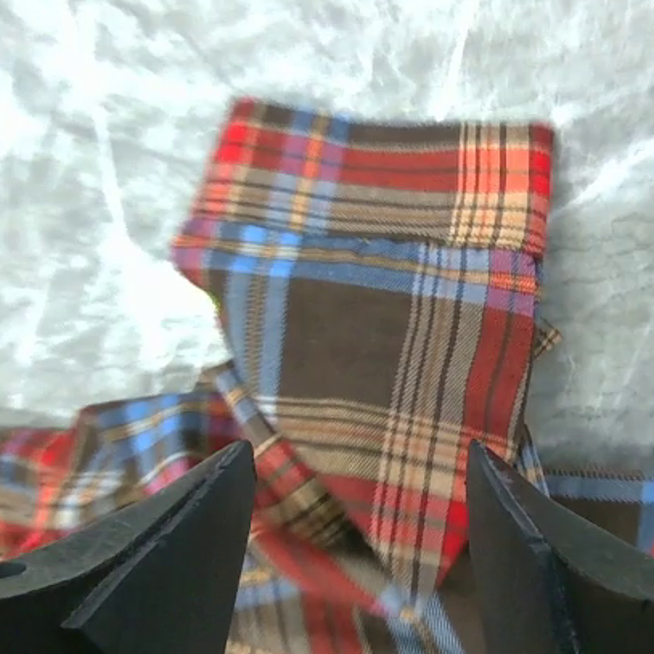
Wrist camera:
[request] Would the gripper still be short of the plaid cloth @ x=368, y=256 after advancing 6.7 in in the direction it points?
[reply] No
